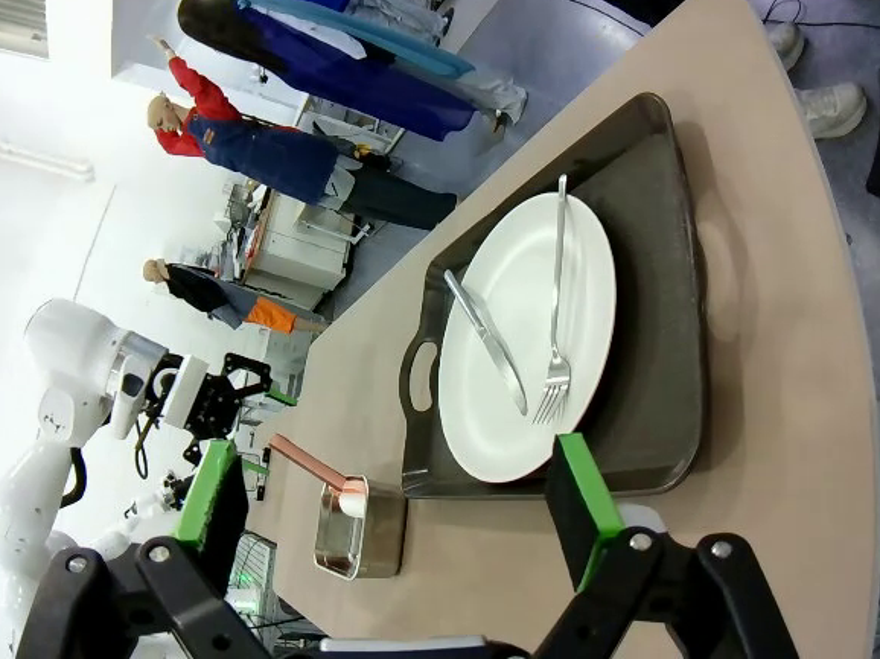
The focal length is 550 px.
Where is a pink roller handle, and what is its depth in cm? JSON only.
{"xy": [296, 454], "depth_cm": 64.1}
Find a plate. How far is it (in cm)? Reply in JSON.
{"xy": [495, 442], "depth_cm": 46.8}
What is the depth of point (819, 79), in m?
0.989
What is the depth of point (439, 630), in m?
0.480
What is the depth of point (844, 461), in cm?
20.2
